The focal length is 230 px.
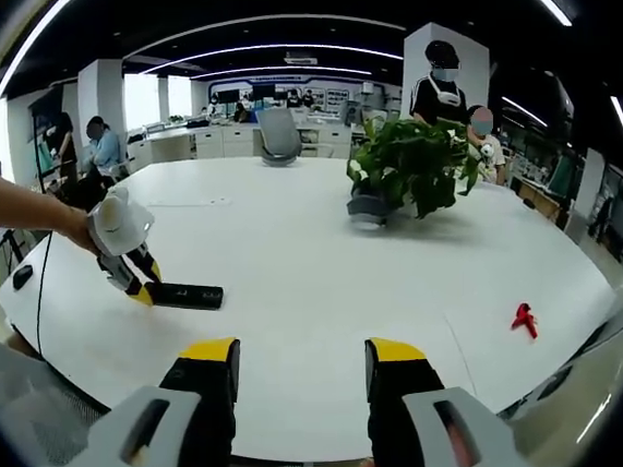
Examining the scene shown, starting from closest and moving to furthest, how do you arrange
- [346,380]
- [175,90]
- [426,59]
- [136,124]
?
[346,380] < [426,59] < [136,124] < [175,90]

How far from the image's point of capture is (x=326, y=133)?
8.546ft

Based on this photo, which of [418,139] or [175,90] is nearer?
[418,139]

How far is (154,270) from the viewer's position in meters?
0.311

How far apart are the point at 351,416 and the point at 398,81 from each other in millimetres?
6464

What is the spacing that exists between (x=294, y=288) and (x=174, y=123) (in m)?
5.073

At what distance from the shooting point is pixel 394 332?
11.61 inches

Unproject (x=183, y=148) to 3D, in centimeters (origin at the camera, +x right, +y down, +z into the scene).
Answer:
(-207.9, -140.2, 317.6)

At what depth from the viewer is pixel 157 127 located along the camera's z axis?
11.613ft

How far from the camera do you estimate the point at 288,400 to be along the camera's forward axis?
0.207 m

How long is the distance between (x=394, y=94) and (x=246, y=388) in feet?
20.806

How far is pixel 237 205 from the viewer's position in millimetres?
622

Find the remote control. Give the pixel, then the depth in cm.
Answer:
(184, 297), 30.8 cm

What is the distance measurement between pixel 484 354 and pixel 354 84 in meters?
6.039

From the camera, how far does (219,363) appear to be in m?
0.080

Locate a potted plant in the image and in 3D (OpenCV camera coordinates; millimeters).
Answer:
[409,171], at (232, -145, 495)

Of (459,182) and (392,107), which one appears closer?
(459,182)

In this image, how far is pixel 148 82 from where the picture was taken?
3.808m

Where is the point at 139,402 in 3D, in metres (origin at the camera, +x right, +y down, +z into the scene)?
(-0.056, 0.055, 0.043)
